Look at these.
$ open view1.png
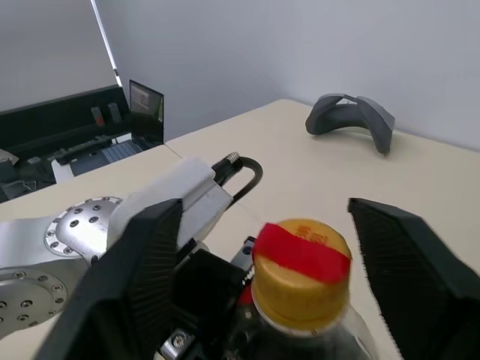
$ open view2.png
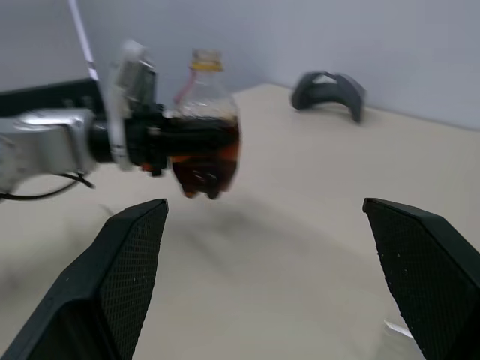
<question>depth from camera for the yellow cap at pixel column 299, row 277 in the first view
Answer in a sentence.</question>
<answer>From where the picture was taken, the yellow cap at pixel column 299, row 277 in the first view is about 7.7 cm away.</answer>
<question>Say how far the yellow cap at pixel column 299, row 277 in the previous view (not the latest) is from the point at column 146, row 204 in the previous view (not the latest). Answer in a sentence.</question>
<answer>Measured point to point, the yellow cap at pixel column 299, row 277 in the previous view (not the latest) and the point at column 146, row 204 in the previous view (not the latest) are 5.8 cm apart.</answer>
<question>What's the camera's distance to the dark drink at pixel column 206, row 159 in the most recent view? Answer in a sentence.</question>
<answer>The range from the camera to the dark drink at pixel column 206, row 159 in the most recent view is 28.9 cm.</answer>
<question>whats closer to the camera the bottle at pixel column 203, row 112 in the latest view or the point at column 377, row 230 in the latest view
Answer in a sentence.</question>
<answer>Between the bottle at pixel column 203, row 112 in the latest view and the point at column 377, row 230 in the latest view, the one closer to the camera is the point at column 377, row 230 in the latest view.</answer>
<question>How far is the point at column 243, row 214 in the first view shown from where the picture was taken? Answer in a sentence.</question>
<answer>Along the camera's viewing axis, the point at column 243, row 214 in the first view shown is 43.9 cm out.</answer>
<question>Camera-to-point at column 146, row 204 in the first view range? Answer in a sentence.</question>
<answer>The z-distance from the camera to the point at column 146, row 204 in the first view is 10.3 cm.</answer>
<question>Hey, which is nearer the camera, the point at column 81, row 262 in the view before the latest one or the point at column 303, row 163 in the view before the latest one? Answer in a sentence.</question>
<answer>When the point at column 81, row 262 in the view before the latest one and the point at column 303, row 163 in the view before the latest one are compared by distance to the camera, the closer is the point at column 81, row 262 in the view before the latest one.</answer>
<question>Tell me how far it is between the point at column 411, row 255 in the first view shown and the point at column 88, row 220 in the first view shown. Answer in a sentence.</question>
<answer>Measured in 3D, the distance from the point at column 411, row 255 in the first view shown to the point at column 88, row 220 in the first view shown is 18.4 cm.</answer>
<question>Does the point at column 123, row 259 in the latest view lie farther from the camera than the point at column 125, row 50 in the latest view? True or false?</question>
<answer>false</answer>
